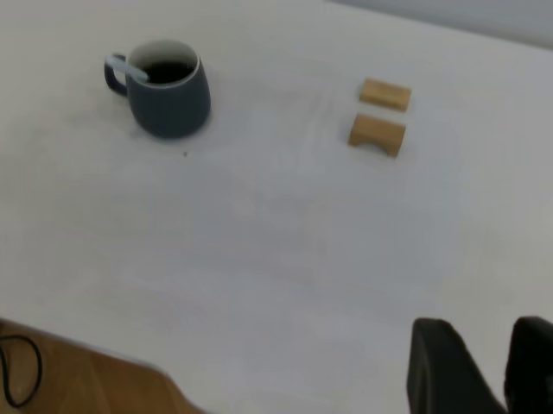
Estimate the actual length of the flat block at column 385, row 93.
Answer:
Around 6 centimetres, longest side.
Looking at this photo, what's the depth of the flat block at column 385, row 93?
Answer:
I'd say 67 centimetres.
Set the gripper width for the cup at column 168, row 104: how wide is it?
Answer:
It measures about 9 centimetres.
